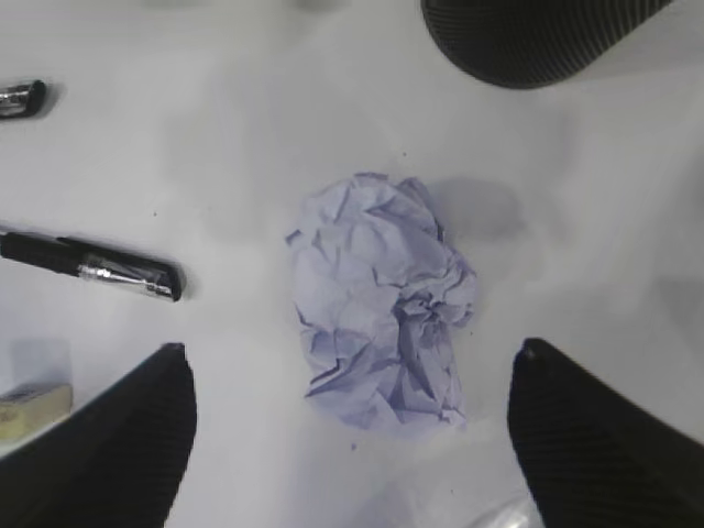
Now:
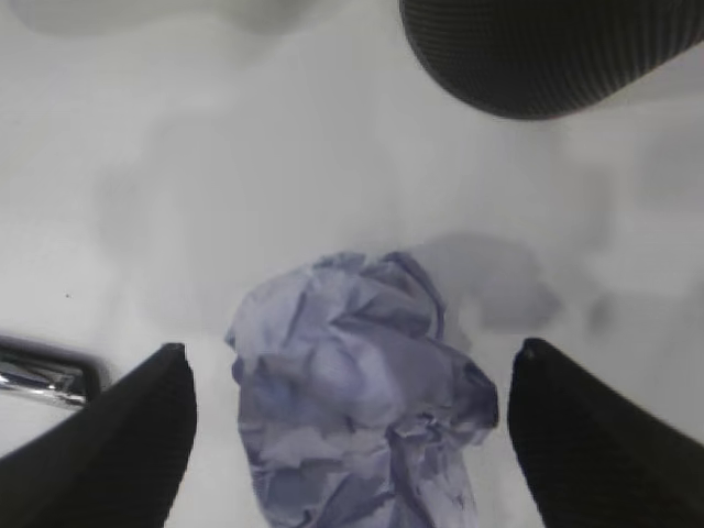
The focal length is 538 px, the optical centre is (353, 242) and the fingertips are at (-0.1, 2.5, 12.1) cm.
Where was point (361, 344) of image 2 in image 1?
[386, 224]
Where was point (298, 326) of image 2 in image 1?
[344, 211]
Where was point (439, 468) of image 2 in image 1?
[434, 342]
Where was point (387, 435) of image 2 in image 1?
[397, 312]
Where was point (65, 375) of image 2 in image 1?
[154, 273]
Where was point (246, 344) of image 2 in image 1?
[308, 224]
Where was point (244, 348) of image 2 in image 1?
[306, 227]
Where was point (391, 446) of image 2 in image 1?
[400, 321]
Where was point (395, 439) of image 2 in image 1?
[403, 316]
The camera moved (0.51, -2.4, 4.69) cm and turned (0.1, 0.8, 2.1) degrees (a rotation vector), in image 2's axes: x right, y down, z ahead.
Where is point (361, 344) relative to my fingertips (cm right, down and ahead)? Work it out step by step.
In image 1: (386, 224)
Lens distortion: small
Without the rotation = (386, 224) rotated by (-0.1, -0.8, -2.1) degrees = (378, 224)
Shift in y = 224 − 344 = -120 px
Pixels from centre = 224 − 242 = -18 px
Depth = (focal length × move down − pixels from centre × move ahead) / shift = (538 × (-2.4) − (-18) × 4.69) / (-120) = (-1291.2 − (-84.42)) / (-120) = -1206.78 / (-120) = 10.1 cm
Right of the camera = (x − centre x) × depth / focal length = (361 − 353) × 10.1 / 538 = 0.2 cm
Down from the camera = (y − centre y) × depth / focal length = (344 − 242) × 10.1 / 538 = 1.9 cm
From the fingertips = (right, down, depth) − fingertips = (0.2, 1.9, 10.1) − (-0.1, 2.5, 12.1) = (0.3, -0.6, -2.0) cm
If I closed now, would that point be between the fingertips? maybe
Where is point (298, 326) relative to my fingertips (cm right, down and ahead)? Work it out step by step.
In image 1: (344, 211)
Lens distortion: small
Without the rotation = (344, 211) rotated by (-0.1, -0.8, -2.1) degrees = (335, 212)
Shift in y = 212 − 326 = -114 px
Pixels from centre = 212 − 242 = -30 px
Depth = (focal length × move down − pixels from centre × move ahead) / shift = (538 × (-2.4) − (-30) × 4.69) / (-114) = (-1291.2 − (-140.7)) / (-114) = -1150.5 / (-114) = 10.1 cm
Right of the camera = (x − centre x) × depth / focal length = (298 − 353) × 10.1 / 538 = -1.0 cm
Down from the camera = (y − centre y) × depth / focal length = (326 − 242) × 10.1 / 538 = 1.6 cm
From the fingertips = (right, down, depth) − fingertips = (-1.0, 1.6, 10.1) − (-0.1, 2.5, 12.1) = (-0.9, -0.9, -2.0) cm
If I closed now, would that point be between the fingertips? maybe
